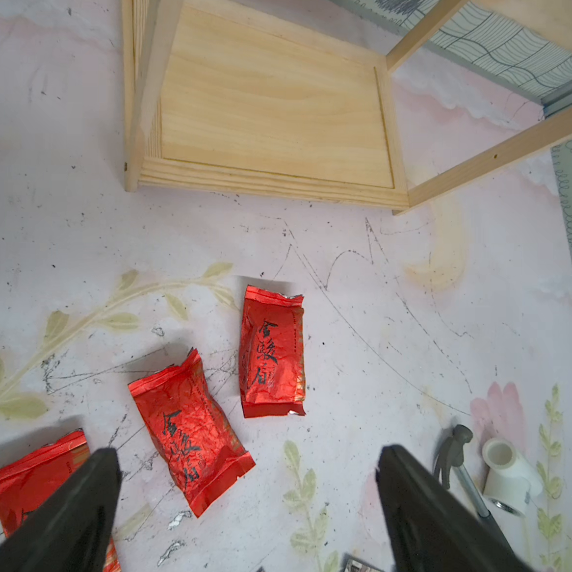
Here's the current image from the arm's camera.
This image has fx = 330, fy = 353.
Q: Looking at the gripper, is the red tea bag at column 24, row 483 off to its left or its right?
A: Left for the red tea bag at column 24, row 483.
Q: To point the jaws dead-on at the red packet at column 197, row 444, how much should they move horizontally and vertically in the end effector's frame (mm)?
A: To line the gripper up with the red packet at column 197, row 444 in its own frame, it should move 35 mm to the left and 112 mm down.
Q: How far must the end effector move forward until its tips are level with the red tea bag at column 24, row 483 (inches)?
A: Around 2.5 in forward.
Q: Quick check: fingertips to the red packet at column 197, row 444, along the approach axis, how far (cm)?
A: Estimated 9.4 cm.
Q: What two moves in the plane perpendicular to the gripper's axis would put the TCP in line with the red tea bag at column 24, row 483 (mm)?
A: It's 137 mm to the left and 107 mm down in the gripper's frame.
